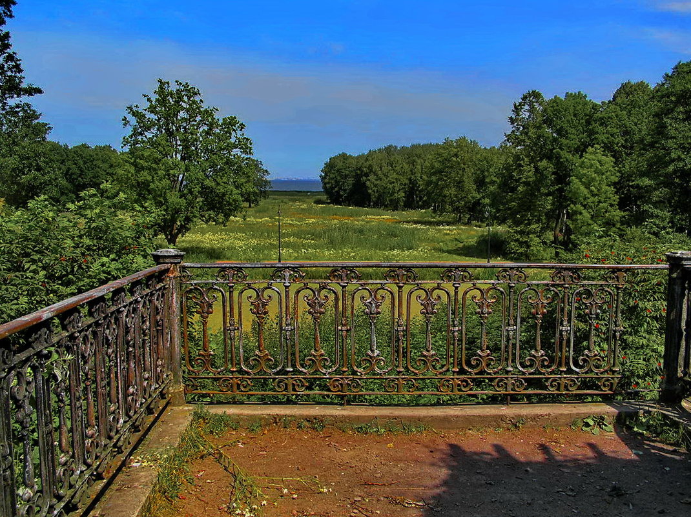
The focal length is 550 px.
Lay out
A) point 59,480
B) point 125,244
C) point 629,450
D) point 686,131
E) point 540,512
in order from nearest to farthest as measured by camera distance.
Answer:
point 59,480, point 540,512, point 629,450, point 125,244, point 686,131

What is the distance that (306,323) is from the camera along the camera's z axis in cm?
911

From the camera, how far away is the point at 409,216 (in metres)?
65.7

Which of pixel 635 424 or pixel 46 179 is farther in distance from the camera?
pixel 46 179

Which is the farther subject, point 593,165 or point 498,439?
point 593,165

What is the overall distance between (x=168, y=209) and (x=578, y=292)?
21.5 meters

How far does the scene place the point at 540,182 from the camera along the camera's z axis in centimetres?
3066

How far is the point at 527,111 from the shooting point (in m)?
36.2

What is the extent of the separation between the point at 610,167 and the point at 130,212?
1088 inches

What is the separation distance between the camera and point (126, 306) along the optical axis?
10.4ft

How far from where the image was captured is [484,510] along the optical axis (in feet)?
9.74

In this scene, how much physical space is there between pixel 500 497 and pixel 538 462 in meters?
0.56

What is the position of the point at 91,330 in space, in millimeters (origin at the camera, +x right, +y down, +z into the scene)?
(-1244, 351, 2688)

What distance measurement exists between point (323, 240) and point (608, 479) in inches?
1158

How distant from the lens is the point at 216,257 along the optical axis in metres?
25.6

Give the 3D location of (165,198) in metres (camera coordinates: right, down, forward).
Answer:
(-7.74, -2.59, 23.64)

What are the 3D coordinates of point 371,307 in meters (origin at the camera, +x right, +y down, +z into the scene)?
(0.19, 0.36, 4.04)

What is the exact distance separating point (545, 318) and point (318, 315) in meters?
3.94

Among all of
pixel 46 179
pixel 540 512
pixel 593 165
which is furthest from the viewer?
pixel 46 179

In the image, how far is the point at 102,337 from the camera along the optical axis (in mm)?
2775

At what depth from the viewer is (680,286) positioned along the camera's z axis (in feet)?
13.0

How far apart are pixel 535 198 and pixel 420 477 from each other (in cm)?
2992

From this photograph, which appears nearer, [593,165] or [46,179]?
[593,165]
